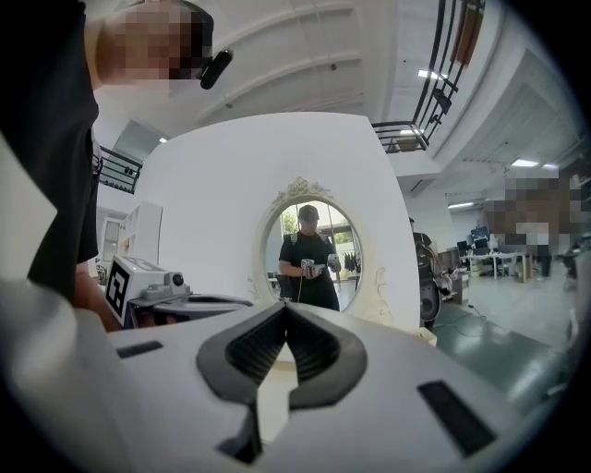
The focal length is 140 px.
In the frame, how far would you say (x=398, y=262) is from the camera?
0.504 m

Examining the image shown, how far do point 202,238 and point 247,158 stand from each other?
62.3 centimetres

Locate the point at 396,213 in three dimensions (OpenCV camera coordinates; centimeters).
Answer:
(46.5, -9.9, 53.9)

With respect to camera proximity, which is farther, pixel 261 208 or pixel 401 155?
pixel 401 155

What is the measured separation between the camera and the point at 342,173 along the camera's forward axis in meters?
0.634

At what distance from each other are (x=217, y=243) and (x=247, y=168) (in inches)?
20.17

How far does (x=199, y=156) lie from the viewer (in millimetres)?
1063

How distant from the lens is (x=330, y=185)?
642 mm

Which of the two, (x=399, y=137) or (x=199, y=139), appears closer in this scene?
(x=199, y=139)

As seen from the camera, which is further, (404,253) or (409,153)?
(409,153)

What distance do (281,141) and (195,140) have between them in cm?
116.9

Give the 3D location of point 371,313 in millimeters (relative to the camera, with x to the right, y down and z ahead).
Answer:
(317, 314, 476)

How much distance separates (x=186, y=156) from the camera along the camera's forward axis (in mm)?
1160

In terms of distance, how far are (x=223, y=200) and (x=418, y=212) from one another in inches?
163.51

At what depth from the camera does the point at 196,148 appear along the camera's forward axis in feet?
3.692

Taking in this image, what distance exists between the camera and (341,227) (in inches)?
23.90

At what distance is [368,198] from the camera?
1.903 feet
